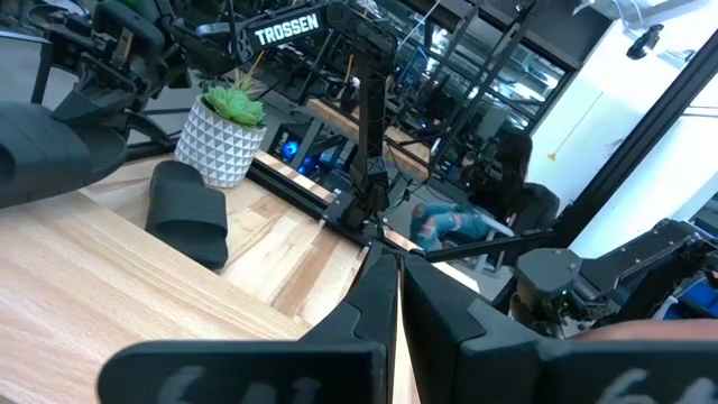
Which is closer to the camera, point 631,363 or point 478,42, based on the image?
point 631,363

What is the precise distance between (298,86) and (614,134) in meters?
3.99

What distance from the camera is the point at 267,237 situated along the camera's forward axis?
612 millimetres

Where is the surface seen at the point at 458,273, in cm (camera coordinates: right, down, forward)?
(24.5, 17.4, 93.2)

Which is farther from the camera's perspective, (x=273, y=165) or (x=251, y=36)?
(x=273, y=165)

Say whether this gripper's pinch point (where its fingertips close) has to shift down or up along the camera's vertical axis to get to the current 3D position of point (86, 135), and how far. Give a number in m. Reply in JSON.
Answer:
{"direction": "up", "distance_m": 0.092}

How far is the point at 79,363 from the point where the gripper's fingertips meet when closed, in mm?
274

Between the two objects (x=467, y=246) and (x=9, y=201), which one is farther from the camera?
(x=467, y=246)

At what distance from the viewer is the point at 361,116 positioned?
65.5 cm

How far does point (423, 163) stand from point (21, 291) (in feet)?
6.23

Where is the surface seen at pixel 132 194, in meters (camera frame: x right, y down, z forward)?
(-0.330, -0.016, 0.517)

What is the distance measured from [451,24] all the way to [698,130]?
2983 mm

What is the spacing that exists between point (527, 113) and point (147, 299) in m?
5.17

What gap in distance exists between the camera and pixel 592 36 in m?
4.54

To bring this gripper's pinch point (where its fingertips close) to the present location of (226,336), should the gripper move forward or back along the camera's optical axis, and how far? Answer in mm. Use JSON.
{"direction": "forward", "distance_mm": 234}

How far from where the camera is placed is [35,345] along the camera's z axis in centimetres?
25.1

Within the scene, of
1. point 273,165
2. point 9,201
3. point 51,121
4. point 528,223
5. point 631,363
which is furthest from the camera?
point 528,223

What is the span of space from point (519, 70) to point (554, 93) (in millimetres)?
537

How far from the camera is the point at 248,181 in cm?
75.2

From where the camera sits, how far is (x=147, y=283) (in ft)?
1.13

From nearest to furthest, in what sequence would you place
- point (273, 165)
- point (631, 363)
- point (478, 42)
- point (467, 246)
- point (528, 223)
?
1. point (631, 363)
2. point (467, 246)
3. point (273, 165)
4. point (528, 223)
5. point (478, 42)

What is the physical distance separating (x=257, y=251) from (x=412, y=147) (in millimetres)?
1713

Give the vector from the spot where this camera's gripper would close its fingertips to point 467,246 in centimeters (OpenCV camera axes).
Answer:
(20.6, 6.5, 64.1)

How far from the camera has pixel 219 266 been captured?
0.46 meters

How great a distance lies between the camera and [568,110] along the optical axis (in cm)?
468.3

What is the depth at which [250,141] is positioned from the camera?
2.124 feet

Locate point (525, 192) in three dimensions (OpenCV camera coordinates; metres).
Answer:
(1.140, -0.092, 2.536)
